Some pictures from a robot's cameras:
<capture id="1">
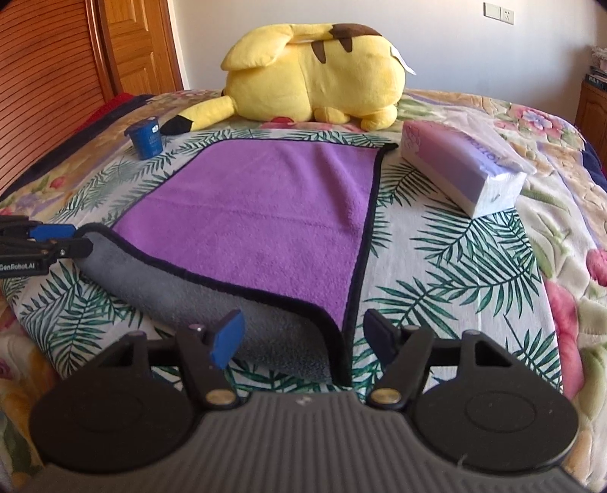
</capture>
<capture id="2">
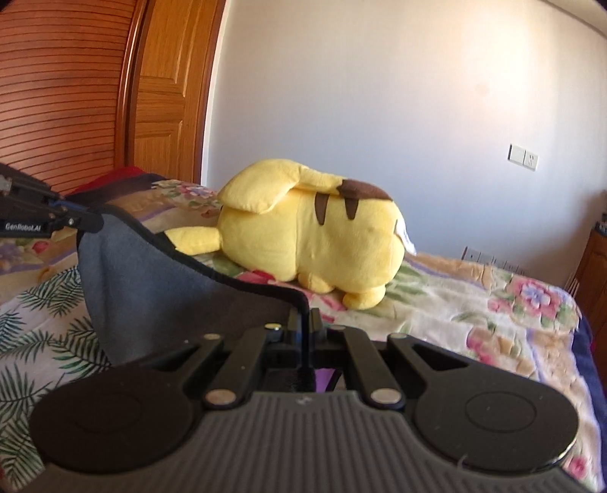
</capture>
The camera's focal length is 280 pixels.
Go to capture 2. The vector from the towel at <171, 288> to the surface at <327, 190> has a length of 389 mm.
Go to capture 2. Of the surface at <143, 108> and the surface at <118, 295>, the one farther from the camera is the surface at <143, 108>.
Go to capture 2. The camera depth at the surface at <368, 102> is 1318 mm.
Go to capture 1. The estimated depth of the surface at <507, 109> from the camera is 568 mm.
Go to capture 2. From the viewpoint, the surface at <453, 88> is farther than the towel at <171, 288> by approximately 921 mm.
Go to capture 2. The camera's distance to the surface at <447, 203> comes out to 1318 mm.
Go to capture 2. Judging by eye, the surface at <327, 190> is 519 mm from the camera.
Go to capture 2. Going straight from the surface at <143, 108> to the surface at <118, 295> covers 1506 mm.
